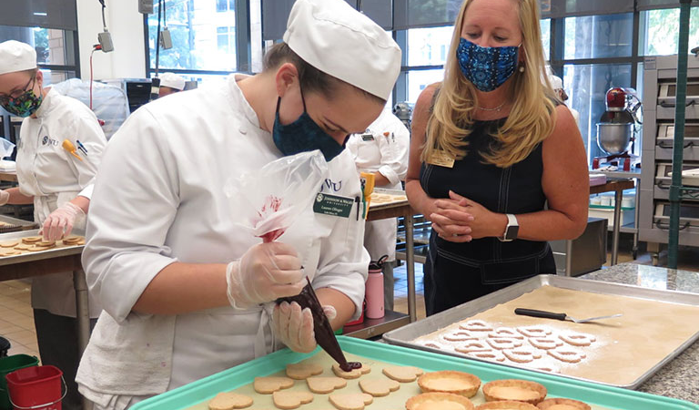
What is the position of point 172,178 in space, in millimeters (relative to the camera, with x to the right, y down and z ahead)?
(-292, -44, 1163)

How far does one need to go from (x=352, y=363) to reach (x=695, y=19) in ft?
22.1

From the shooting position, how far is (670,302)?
160 centimetres

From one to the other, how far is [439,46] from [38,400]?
6.75 m

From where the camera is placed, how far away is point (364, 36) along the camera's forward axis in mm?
1141

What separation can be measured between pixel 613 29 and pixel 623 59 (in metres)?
0.34

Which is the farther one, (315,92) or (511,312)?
(511,312)

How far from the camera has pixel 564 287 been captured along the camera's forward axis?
1.76 meters

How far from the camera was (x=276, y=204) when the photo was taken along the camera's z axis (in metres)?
1.03

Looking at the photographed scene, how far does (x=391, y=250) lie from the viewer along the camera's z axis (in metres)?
4.57

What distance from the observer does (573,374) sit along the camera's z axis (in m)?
1.18

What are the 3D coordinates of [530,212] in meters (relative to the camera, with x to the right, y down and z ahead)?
(0.47, 0.02, 1.80)

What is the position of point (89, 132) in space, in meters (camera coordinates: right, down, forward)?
(-1.21, -0.34, 3.30)

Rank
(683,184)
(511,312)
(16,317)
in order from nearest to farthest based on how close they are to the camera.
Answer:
(511,312)
(683,184)
(16,317)

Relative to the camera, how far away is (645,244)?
22.8 feet

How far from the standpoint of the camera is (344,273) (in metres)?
1.37

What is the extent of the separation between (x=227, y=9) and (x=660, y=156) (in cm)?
598

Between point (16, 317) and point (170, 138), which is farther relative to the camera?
point (16, 317)

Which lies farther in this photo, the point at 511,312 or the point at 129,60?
the point at 129,60

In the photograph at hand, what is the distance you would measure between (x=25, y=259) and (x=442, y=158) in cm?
168

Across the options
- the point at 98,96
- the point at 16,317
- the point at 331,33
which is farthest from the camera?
the point at 98,96

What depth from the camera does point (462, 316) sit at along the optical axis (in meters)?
1.52

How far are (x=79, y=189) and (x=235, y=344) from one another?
7.93ft
